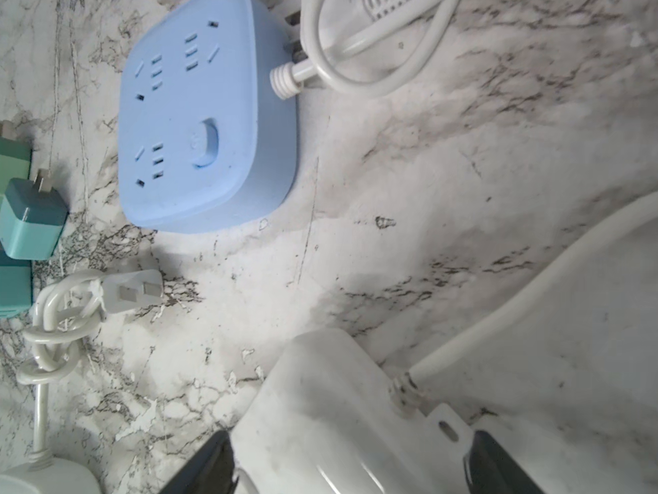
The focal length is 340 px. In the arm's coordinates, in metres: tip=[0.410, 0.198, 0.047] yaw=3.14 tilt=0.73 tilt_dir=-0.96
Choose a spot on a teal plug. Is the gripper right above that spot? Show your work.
Teal plug: pixel (32, 218)
Spot straight below the gripper: (358, 454)
Offset right in the image ≈ -0.270 m
Offset up in the image ≈ 0.096 m
Image right, in the arm's axes = (cos(yaw), sin(yaw)) = (cos(3.14), sin(3.14)) = (-1.000, 0.002)
Image up, in the arm's axes = (-sin(yaw), cos(yaw)) = (-0.002, -1.000)
Move = offset right × image right + offset up × image up = -0.270 × (-1.000, 0.002) + 0.096 × (-0.002, -1.000) = (0.270, -0.097) m
Target = tip + move = (0.410, 0.198) + (0.270, -0.097) = (0.680, 0.101) m
Distance to move = √(0.270² + (-0.097)²) = 0.287 m
Lined up (within 0.02 m)? 0.287 ≥ 0.02, so no
